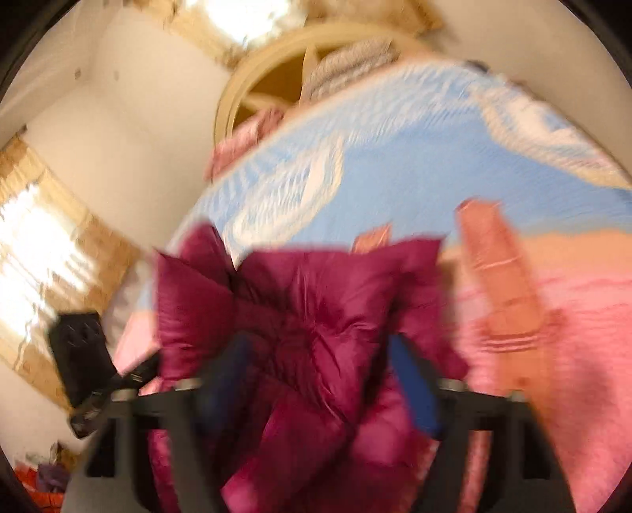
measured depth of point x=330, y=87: 38.9 inches.
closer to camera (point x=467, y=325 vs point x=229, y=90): Point x=467, y=325.
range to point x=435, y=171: 9.4 inches.
